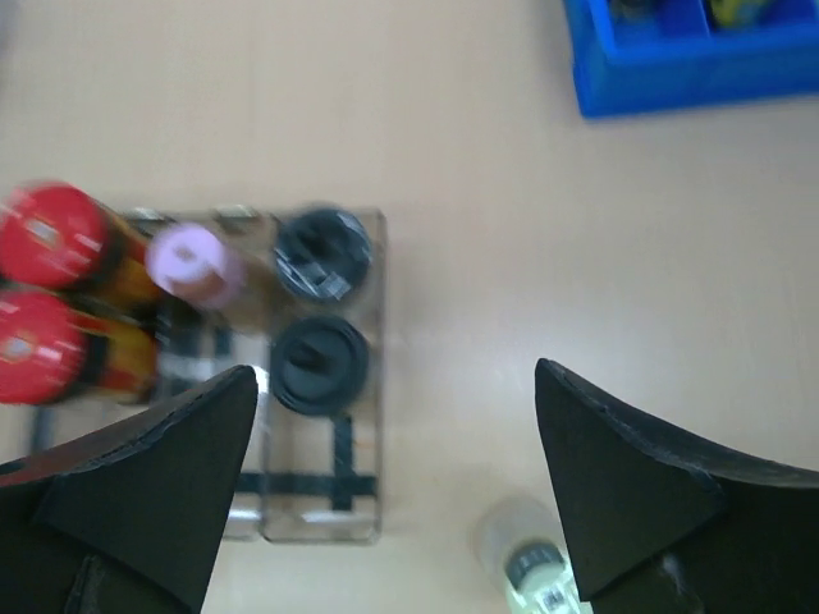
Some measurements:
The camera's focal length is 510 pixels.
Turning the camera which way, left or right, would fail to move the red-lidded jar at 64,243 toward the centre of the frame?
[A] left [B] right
B

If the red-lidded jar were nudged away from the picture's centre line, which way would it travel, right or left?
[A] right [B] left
B

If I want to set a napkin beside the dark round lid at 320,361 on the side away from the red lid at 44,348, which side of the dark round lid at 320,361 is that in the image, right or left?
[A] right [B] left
A

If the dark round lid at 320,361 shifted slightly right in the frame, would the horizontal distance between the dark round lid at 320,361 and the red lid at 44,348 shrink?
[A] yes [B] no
B

